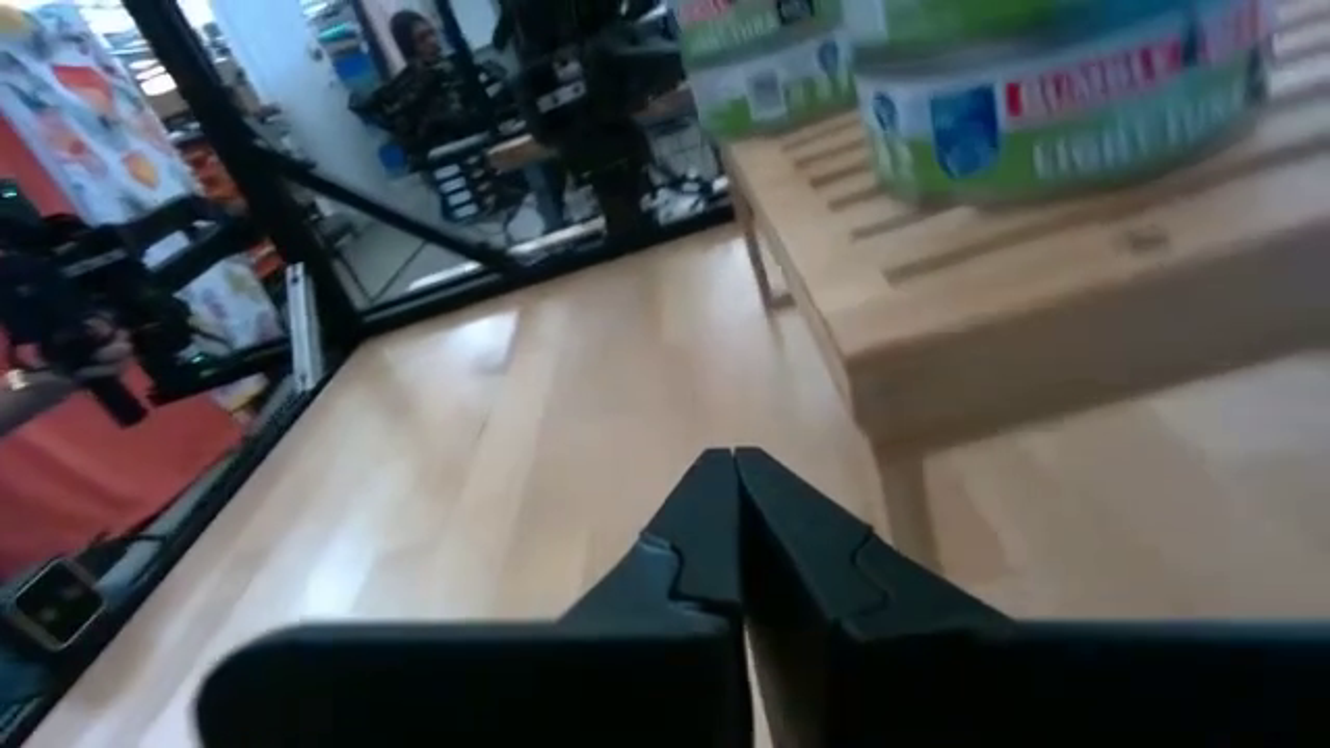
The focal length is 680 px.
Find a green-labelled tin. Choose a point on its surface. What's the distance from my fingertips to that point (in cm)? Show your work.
Where the fingertips would meet: pixel (722, 489), depth ≈ 10.9 cm
Green-labelled tin: pixel (774, 92), depth ≈ 28.6 cm
Forward = object depth - fingertip depth = 28.6 - 10.9 = 17.7 cm
Right of the fingertips ≈ 3.9 cm
Down from the fingertips ≈ -13.8 cm
Distance = sqrt(forward^2 + right^2 + down^2) = sqrt(17.7^2 + 3.9^2 + (-13.8)^2) = 22.8 cm
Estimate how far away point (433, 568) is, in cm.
40.5
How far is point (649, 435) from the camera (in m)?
0.463
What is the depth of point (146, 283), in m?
0.792
